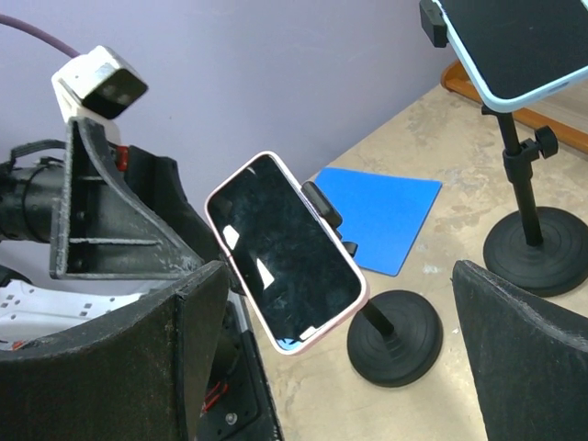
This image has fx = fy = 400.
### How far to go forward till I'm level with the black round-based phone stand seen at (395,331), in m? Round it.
0.10

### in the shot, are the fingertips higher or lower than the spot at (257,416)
higher

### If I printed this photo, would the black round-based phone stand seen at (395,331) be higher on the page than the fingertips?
no

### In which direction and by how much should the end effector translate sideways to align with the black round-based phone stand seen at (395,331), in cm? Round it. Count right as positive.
6

